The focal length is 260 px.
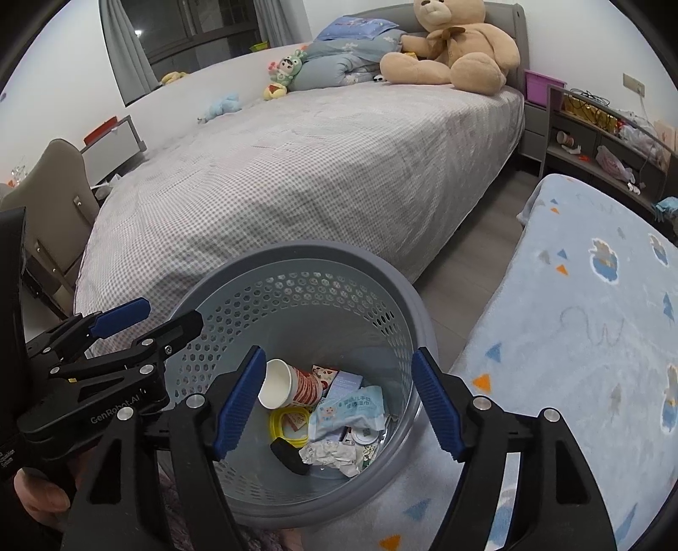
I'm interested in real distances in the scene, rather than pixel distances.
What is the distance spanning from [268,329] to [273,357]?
5.7 centimetres

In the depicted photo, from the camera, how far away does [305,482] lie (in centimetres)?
29.8

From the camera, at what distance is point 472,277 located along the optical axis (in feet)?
2.432

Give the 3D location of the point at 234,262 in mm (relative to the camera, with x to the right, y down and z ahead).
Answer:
(-116, -23, 270)

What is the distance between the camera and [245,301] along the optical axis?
0.986 ft

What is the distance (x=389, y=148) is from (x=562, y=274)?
0.334 meters

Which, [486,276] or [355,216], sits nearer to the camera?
[355,216]

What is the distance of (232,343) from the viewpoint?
0.309 metres

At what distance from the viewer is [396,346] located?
0.797 ft

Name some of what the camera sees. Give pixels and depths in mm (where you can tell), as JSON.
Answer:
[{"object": "lid", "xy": [365, 435], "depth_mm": 323}, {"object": "wipes pack", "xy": [350, 409], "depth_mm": 323}, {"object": "chair", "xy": [51, 187]}, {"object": "blue blanket", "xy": [593, 339]}]

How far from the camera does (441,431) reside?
0.241 ft

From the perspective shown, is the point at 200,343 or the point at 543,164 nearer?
the point at 200,343

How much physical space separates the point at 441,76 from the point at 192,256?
4.186 feet

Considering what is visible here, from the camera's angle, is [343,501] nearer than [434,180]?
Yes

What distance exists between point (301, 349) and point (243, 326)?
108 mm

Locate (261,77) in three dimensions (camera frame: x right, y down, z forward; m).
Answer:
(-0.540, -1.418, 1.315)

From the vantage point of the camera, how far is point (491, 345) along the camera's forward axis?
18.1 cm

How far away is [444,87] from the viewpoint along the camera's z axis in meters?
0.794
